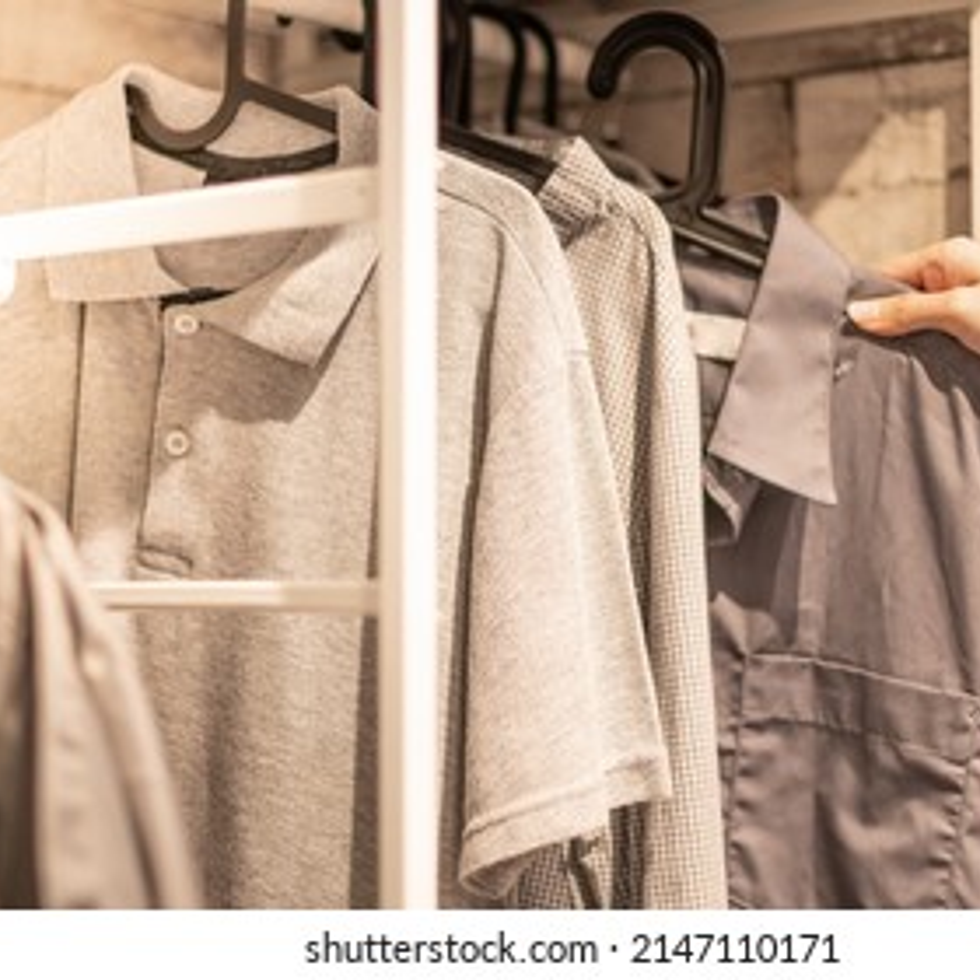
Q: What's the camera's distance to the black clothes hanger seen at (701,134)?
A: 1.87 meters
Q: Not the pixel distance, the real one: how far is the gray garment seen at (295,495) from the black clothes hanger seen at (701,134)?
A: 0.37 meters
